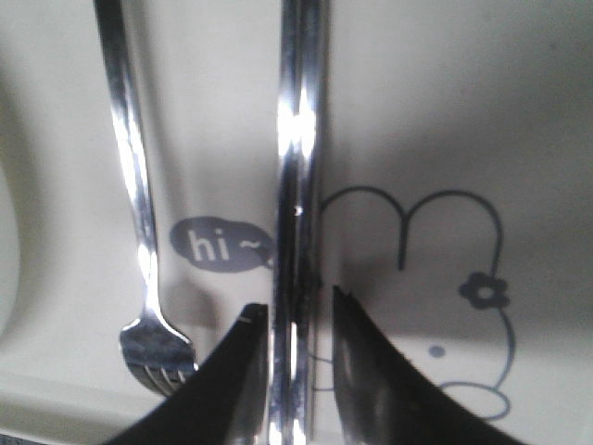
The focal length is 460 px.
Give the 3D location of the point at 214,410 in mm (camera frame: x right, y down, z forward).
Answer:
(-12, 30, 70)

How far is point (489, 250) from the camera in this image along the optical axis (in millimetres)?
115

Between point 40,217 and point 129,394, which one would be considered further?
point 129,394

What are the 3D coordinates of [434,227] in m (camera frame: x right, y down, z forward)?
(0.035, 0.004, 0.115)

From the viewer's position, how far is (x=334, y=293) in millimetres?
121

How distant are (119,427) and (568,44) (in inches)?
7.23

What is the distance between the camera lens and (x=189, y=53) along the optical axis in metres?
0.11

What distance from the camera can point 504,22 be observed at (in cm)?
9.4

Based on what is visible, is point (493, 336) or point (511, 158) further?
point (493, 336)

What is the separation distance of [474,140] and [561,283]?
0.04 metres

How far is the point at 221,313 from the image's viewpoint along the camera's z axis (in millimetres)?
142

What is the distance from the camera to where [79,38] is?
0.12m

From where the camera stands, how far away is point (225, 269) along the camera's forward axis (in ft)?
0.44

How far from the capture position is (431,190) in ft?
0.37

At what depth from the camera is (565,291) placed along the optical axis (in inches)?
4.51

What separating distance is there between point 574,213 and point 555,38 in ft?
0.13

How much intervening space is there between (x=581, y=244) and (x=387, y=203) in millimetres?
46

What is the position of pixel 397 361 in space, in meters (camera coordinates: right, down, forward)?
(0.019, 0.027, 0.083)

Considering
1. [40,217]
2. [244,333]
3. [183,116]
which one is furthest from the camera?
[40,217]

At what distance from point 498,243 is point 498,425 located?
0.200 ft

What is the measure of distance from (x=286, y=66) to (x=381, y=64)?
0.84 inches

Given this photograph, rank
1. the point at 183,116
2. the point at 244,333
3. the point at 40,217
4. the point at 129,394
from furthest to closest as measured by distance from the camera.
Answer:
the point at 129,394, the point at 40,217, the point at 183,116, the point at 244,333

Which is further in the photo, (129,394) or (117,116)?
(129,394)
